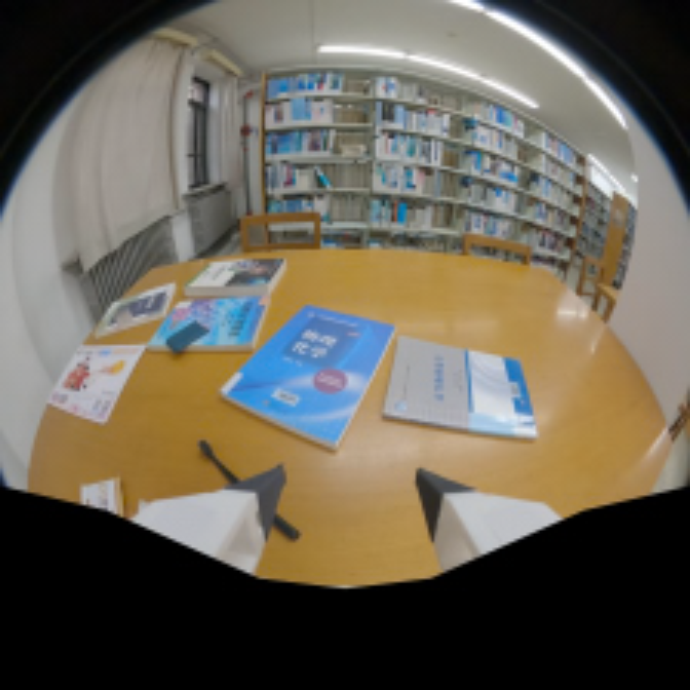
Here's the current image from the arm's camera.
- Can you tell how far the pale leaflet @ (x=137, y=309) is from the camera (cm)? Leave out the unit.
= 60.0
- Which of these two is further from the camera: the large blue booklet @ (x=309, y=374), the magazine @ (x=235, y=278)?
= magazine
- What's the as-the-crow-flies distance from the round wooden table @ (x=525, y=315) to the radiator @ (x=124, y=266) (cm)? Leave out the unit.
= 224.2
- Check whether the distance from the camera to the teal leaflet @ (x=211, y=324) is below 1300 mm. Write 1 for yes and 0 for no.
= 1
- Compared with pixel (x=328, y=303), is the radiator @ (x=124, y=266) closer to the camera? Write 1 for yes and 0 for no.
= 0
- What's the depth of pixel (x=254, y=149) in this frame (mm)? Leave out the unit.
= 3239
